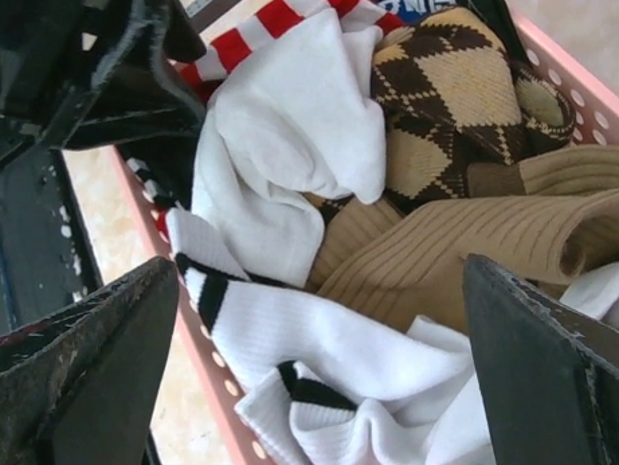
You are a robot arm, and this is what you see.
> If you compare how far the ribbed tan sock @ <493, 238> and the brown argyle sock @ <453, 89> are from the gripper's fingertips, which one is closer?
the ribbed tan sock
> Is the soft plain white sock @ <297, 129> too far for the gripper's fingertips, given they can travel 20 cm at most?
no
